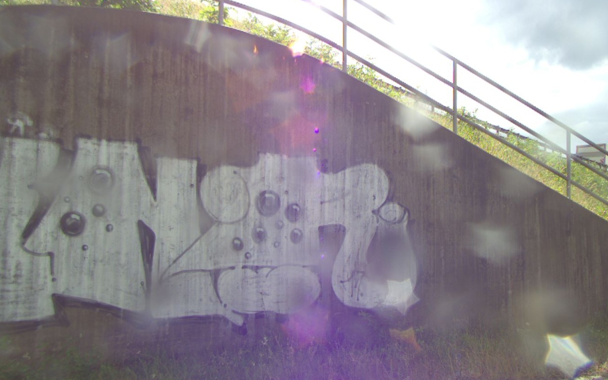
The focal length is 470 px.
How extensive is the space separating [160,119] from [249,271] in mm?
1974

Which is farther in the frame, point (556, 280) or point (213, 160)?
point (556, 280)

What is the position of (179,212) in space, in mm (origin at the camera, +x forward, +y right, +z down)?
(5435, -1403, 244)

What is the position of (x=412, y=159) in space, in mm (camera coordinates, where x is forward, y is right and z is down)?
(6720, 1539, -411)

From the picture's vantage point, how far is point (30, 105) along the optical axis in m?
4.86

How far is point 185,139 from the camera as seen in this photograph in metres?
5.53

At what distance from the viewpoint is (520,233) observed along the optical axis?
7.13 metres

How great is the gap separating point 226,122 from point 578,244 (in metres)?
5.78

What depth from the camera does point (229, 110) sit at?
19.1 feet

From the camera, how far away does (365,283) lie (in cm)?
626

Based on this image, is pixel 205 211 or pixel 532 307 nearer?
pixel 205 211

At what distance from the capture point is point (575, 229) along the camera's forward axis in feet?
24.4

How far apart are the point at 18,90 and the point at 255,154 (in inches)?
98.7

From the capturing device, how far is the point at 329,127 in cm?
628

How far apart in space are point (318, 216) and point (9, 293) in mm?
3430

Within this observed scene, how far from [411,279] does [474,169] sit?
6.34 ft

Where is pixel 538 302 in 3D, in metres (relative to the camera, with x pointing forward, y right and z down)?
(7.10, 3.61, 1.67)

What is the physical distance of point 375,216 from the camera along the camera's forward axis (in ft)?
21.1

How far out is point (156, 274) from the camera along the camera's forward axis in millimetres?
5259

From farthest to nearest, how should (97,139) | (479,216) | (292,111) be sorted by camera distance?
(479,216) > (292,111) > (97,139)

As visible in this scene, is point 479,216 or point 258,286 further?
point 479,216

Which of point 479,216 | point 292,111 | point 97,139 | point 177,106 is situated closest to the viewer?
point 97,139

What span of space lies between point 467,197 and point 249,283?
3469 mm
